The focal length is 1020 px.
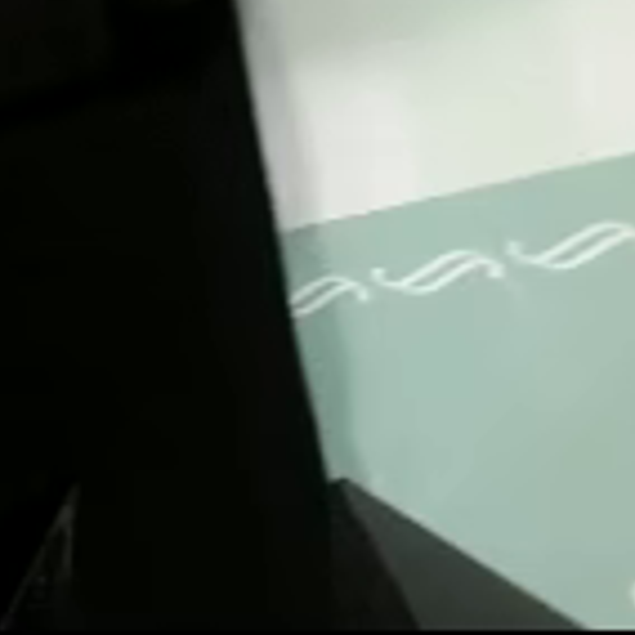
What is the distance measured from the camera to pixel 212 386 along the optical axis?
0.30 m

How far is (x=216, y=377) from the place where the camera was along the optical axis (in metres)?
0.30

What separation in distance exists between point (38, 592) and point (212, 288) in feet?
0.48

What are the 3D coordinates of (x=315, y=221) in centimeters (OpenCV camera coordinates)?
(-0.1, -2.7, 28.9)

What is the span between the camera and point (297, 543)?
1.003 feet

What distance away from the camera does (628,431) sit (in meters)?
0.28

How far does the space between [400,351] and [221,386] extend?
5.3 centimetres

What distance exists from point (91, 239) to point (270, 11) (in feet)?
0.27

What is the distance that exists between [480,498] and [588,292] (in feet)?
0.21

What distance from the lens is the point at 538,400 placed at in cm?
28.1

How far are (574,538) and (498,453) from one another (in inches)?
1.16

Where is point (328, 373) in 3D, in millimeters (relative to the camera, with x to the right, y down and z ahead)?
(3, 16, 297)

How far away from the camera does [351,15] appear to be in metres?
0.27

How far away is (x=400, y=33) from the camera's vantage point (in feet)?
0.88

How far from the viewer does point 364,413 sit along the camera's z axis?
0.30 metres

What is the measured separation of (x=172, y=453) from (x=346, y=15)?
0.14 m

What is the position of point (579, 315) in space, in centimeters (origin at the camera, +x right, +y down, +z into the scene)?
(6.6, -0.1, 27.3)

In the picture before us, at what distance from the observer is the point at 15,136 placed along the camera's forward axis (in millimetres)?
293
